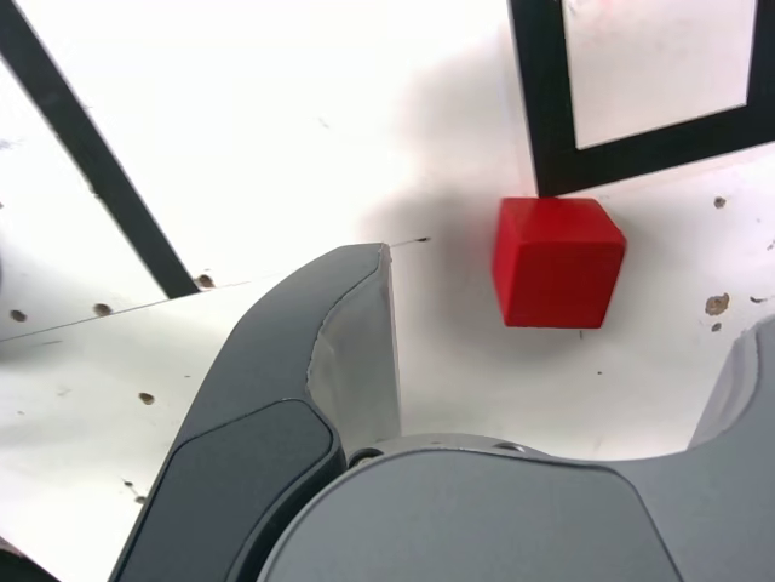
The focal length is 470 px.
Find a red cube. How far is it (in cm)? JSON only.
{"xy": [558, 245], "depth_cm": 16.8}
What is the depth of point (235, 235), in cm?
22.2
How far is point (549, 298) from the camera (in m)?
0.182
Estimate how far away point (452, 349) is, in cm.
25.2
